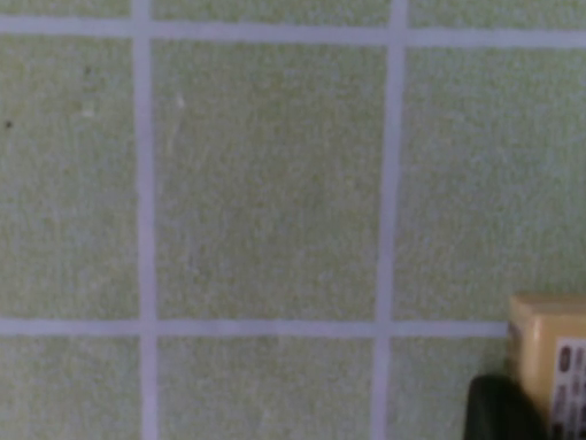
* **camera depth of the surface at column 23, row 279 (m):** 0.113
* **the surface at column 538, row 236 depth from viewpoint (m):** 0.117
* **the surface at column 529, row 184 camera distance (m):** 0.115
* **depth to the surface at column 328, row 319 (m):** 0.117
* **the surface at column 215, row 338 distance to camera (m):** 0.117
